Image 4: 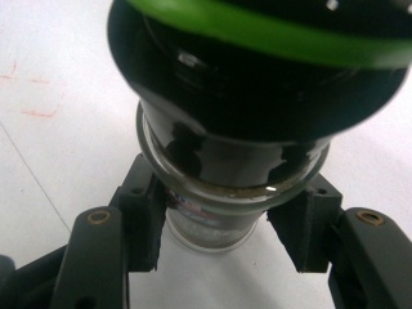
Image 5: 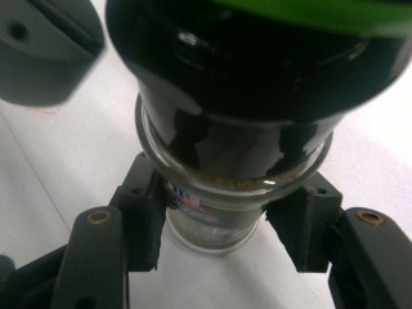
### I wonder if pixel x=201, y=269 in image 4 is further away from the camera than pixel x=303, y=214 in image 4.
yep

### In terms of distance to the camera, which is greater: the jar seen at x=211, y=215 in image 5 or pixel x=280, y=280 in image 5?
That's pixel x=280, y=280 in image 5.

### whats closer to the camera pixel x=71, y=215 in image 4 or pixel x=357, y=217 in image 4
Pretty sure it's pixel x=357, y=217 in image 4.

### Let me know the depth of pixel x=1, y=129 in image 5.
Around 0.144 m.

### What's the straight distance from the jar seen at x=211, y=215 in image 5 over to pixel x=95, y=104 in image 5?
Looks like 0.120 m.

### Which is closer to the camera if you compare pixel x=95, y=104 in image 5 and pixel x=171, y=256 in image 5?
The closer one is pixel x=171, y=256 in image 5.

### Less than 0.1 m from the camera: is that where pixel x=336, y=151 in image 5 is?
nope

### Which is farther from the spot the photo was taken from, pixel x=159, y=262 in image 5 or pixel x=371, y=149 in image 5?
Pixel x=371, y=149 in image 5 lies farther out.

